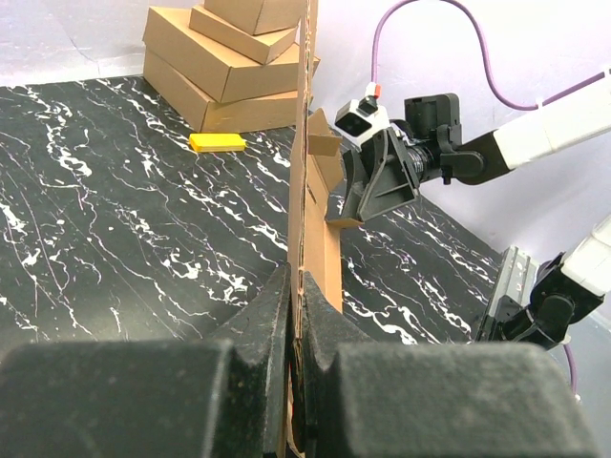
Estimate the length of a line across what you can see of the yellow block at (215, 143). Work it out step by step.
Real size: about 9.1 cm
Edge pixels: (190, 143), (245, 143)
Size in the image = 245 - 190 = 55 px
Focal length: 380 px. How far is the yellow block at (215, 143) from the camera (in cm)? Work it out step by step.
Distance = focal length * real size / size in the image = 380 * 9.1 / 55 = 62.9 cm
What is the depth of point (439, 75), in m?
0.733
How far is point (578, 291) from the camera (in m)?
0.454
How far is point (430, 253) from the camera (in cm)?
64.0
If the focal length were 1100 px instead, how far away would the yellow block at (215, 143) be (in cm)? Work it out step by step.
Distance = focal length * real size / size in the image = 1100 * 9.1 / 55 = 182.0 cm
